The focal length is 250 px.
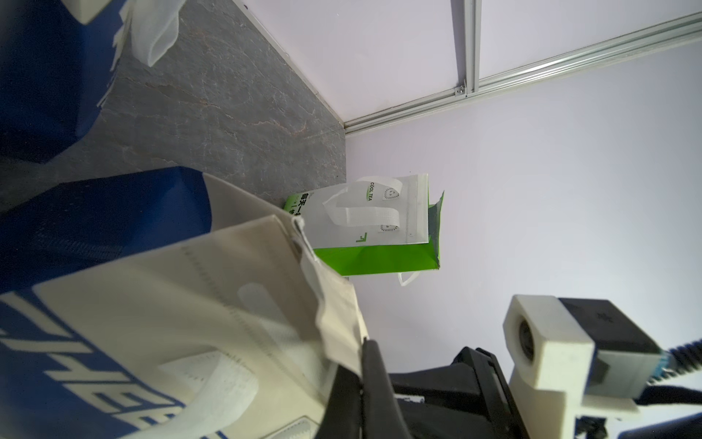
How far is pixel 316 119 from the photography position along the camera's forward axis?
0.640 meters

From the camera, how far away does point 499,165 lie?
2.152ft

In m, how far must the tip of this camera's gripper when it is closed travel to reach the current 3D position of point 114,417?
0.117

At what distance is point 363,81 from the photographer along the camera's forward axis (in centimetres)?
66.3

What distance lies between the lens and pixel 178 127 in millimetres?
314

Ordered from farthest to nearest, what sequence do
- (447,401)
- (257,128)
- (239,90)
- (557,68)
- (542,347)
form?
1. (557,68)
2. (257,128)
3. (239,90)
4. (447,401)
5. (542,347)

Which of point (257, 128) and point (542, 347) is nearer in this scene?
point (542, 347)

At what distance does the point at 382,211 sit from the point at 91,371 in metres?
0.285

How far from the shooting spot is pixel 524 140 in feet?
2.103

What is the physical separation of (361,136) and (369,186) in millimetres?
480

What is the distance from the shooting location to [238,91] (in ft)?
1.351

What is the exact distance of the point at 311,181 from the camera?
582 mm

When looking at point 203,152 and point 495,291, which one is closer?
point 203,152

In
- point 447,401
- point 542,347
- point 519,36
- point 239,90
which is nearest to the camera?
point 542,347

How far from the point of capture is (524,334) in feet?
0.355

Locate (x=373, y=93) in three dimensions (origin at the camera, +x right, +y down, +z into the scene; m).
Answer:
(0.056, -0.330, 0.708)

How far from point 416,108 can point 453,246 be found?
1.295ft

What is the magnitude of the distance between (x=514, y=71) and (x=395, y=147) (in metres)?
0.352

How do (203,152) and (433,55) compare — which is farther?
(433,55)

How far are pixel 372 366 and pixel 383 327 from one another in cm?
68.9

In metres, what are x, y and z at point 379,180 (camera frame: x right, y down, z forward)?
(0.040, -0.053, 0.382)

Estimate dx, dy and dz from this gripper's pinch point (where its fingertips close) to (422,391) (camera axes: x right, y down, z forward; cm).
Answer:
(3.6, 3.5, 3.4)

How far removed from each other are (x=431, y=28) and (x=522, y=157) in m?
0.374

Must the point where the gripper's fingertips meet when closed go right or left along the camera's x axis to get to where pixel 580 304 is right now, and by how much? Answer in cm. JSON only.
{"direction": "right", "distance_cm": 9.4}

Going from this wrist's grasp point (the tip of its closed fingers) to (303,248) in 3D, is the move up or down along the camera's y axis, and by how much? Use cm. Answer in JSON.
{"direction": "up", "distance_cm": 3.9}

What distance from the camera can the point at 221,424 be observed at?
112 millimetres

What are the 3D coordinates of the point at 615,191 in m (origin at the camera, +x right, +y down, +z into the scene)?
(0.593, -0.052, 0.558)
